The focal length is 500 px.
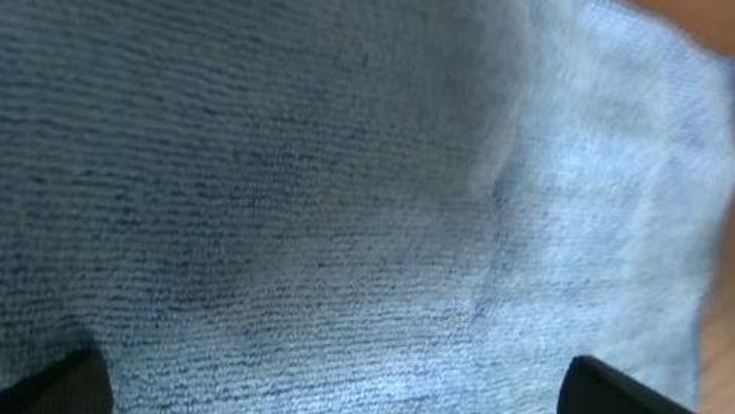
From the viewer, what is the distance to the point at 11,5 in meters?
0.076

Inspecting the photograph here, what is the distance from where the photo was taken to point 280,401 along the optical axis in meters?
0.118

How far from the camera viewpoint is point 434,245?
0.138m

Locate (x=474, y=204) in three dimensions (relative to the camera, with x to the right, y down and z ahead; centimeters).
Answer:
(3.0, -0.1, 14.4)

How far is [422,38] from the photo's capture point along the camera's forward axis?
125 mm

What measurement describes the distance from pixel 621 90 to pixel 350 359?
0.131 meters

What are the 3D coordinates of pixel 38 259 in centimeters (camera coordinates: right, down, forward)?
(-5.9, 0.9, 8.4)

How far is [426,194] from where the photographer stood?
13.4 centimetres

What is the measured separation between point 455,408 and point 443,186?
71 millimetres

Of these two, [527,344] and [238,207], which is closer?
[238,207]

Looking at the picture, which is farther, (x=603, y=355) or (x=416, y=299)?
(x=603, y=355)

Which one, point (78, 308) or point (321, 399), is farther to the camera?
point (321, 399)

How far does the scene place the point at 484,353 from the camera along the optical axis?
15.8 cm

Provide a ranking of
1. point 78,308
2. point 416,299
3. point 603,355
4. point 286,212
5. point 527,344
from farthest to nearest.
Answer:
point 603,355, point 527,344, point 416,299, point 286,212, point 78,308

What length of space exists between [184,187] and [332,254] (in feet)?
0.129

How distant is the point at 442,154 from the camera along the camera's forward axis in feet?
0.441

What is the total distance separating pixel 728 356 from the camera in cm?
27.5

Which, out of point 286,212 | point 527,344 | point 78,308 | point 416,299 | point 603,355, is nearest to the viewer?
point 78,308

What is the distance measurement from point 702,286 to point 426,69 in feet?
0.638

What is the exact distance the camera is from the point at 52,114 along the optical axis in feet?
0.268

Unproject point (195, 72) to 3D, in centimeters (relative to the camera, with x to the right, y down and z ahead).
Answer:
(-3.4, -2.6, 9.4)

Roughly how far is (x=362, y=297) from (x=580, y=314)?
0.099 meters

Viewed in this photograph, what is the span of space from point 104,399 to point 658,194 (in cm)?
20.3
